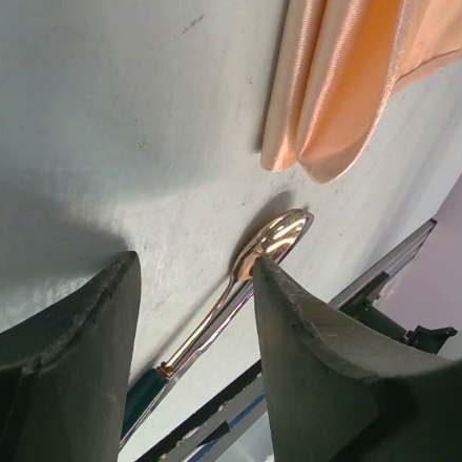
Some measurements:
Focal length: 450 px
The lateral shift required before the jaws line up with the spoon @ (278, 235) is 4.3 cm to the right.
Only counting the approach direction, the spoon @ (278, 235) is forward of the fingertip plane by 5.2 cm.
